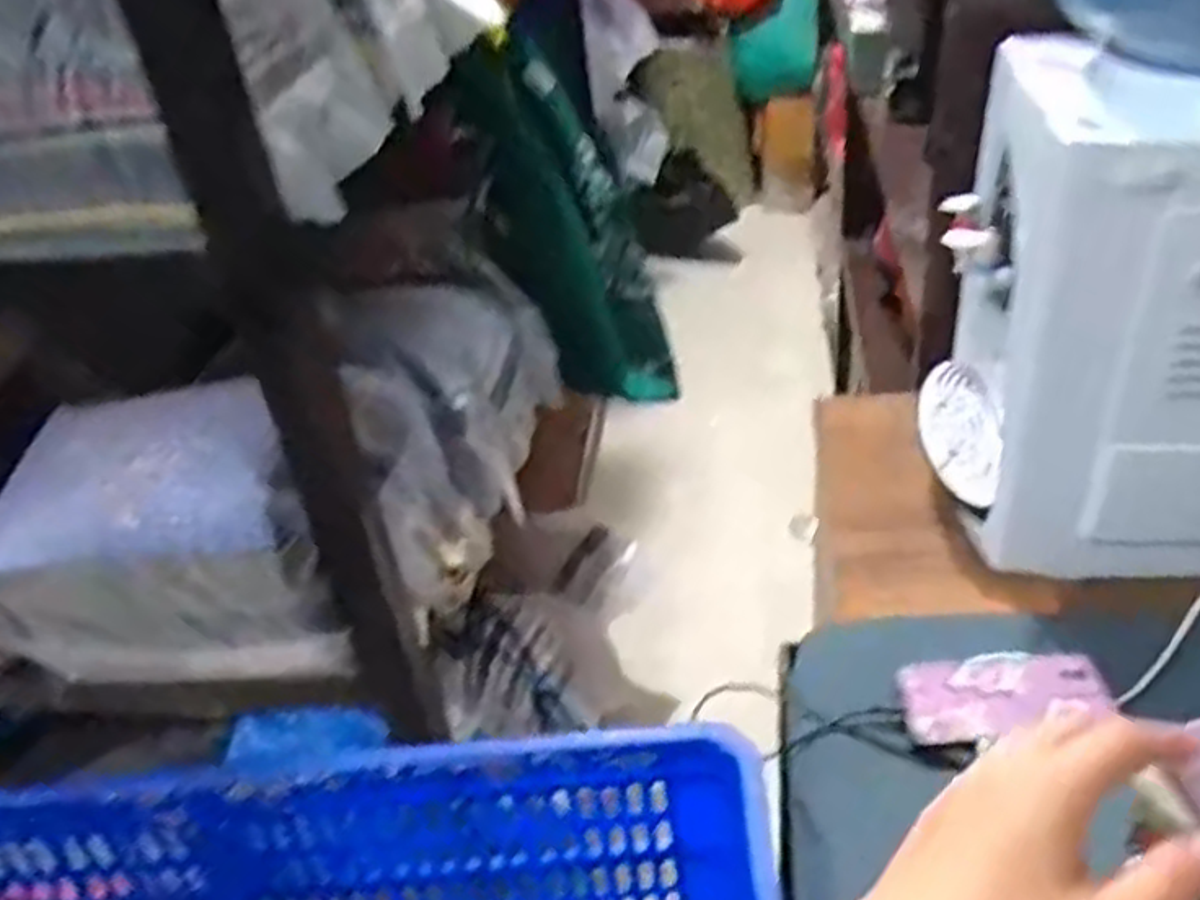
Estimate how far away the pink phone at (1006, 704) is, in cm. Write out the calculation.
Opposite edges: (902, 711), (1107, 684)
True size across the line of sight ≈ 17.0 cm
Size in pixels = √((1107 − 902)² + (711 − 684)²) = 207 px
Focal length ≈ 1010 px
Depth = focal length × true size / size in pixels = 1010 × 17.0 / 207 = 82.9 cm
